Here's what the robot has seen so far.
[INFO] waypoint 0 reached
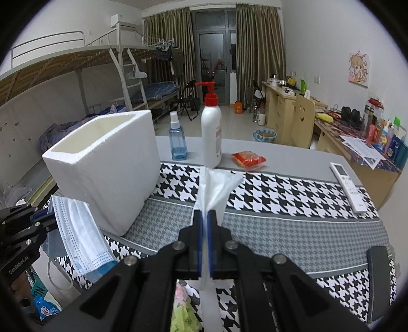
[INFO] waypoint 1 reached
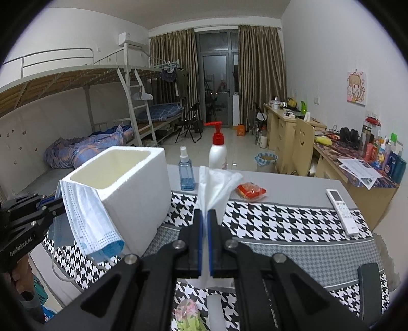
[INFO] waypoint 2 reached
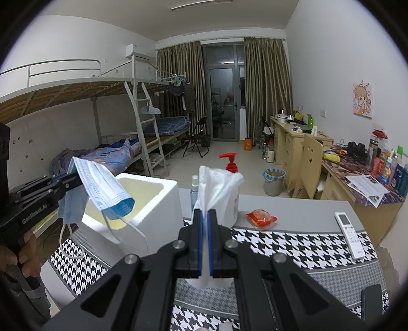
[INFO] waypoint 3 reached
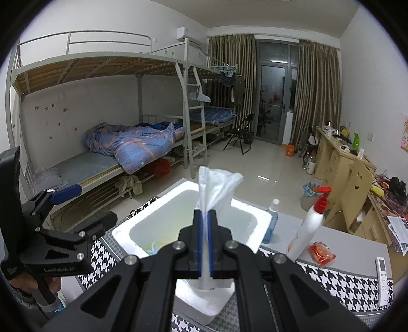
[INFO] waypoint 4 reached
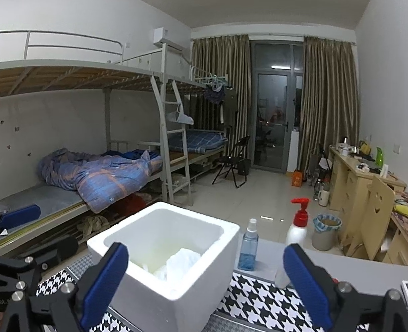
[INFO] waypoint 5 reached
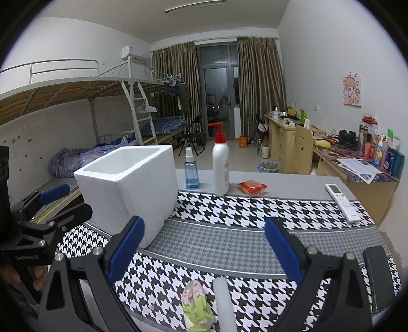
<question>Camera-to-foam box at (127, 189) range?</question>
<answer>0.22m.</answer>
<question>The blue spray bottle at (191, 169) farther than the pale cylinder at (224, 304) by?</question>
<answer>0.30m.</answer>
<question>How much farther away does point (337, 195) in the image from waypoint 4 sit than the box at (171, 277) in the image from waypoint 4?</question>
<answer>1.91m.</answer>
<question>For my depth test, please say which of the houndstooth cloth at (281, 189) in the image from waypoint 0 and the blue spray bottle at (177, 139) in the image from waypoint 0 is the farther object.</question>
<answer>The blue spray bottle.</answer>
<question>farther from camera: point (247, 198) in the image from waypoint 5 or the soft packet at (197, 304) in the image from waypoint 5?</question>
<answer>Point (247, 198) in the image from waypoint 5.</answer>
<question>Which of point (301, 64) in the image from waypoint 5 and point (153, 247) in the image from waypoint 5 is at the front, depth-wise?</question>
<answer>Point (153, 247) in the image from waypoint 5.</answer>
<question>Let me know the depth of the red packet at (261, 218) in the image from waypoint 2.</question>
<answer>0.39m.</answer>
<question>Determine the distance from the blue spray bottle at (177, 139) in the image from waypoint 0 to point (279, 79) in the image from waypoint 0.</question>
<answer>3.55m.</answer>
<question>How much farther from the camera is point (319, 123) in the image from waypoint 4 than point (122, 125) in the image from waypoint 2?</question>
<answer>0.45m.</answer>
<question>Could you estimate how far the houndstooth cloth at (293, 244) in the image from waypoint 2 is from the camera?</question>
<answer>0.31m.</answer>
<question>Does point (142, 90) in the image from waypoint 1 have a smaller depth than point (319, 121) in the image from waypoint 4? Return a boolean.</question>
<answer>True</answer>
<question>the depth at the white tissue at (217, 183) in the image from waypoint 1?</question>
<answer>0.13m.</answer>
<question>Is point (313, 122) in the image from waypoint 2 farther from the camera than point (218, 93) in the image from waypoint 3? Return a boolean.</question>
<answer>False</answer>
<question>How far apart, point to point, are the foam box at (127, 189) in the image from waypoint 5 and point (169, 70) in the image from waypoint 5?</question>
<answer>4.28m.</answer>
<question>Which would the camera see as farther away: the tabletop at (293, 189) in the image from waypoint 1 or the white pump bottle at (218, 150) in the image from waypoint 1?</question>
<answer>The tabletop.</answer>
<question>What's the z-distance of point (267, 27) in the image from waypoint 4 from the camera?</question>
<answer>3.19m.</answer>
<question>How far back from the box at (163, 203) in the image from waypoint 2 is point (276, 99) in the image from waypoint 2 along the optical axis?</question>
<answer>2.80m.</answer>
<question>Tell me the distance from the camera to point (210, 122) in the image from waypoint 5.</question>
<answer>3.97m.</answer>
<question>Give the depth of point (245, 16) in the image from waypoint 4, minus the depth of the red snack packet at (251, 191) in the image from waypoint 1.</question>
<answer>2.73m.</answer>
